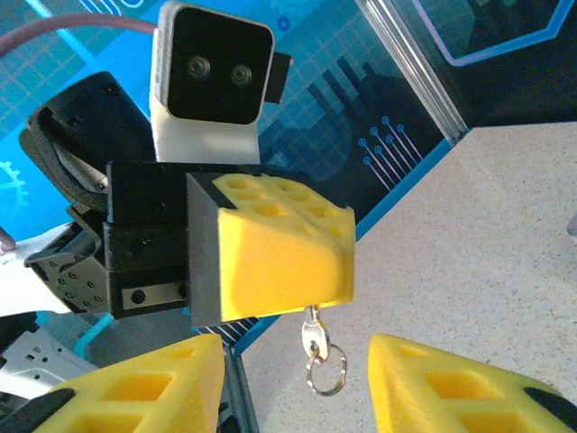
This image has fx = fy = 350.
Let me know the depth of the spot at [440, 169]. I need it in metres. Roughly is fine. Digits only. 0.75
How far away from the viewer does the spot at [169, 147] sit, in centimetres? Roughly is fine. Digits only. 15
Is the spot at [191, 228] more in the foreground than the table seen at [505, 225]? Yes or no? Yes.
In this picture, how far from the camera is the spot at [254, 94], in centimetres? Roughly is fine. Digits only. 15
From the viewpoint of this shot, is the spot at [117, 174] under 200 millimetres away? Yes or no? Yes.
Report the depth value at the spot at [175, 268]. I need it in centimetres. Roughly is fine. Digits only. 15
